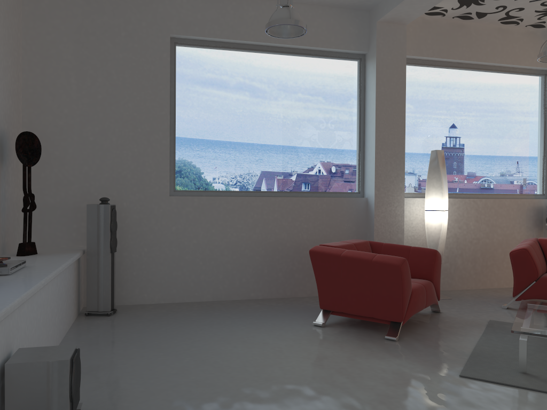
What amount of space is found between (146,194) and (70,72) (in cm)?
151

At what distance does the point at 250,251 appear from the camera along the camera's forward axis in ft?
18.2

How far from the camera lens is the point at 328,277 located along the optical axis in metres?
4.43

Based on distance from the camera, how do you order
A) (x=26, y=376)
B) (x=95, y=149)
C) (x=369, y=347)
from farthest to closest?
1. (x=95, y=149)
2. (x=369, y=347)
3. (x=26, y=376)

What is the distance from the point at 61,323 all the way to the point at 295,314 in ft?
7.17

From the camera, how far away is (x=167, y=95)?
5.27 metres

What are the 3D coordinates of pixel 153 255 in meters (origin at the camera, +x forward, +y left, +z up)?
(5.26, 1.34, -0.56)

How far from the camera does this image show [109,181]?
5.14 metres

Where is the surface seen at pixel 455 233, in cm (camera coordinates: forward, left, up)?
(620, -239, -37)

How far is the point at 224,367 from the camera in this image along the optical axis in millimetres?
3322

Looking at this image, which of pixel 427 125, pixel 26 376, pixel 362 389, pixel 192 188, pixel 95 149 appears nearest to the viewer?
pixel 26 376

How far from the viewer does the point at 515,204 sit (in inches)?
252

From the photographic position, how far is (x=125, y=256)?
17.0 ft

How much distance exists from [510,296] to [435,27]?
3.51 m

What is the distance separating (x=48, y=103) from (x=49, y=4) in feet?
3.43

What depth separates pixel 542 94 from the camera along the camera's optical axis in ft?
21.8

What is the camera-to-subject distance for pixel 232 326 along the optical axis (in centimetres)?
436

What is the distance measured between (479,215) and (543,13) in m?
2.62

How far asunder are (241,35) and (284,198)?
195cm

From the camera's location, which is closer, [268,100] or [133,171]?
[133,171]

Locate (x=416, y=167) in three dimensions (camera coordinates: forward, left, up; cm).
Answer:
(618, -187, 49)

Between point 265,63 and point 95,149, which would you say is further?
point 265,63

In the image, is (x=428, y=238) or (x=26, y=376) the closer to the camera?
(x=26, y=376)
